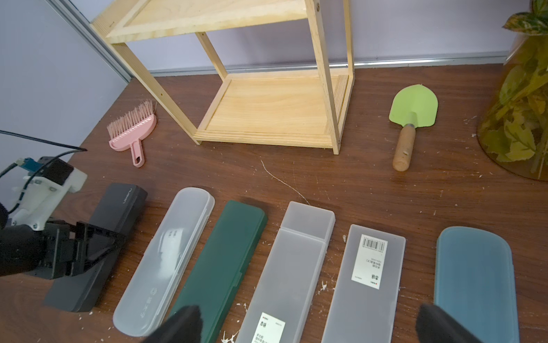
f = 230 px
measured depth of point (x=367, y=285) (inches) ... 10
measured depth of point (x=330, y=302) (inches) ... 11
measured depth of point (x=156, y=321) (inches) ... 14
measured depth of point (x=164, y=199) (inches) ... 20
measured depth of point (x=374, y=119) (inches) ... 16
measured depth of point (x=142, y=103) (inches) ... 28
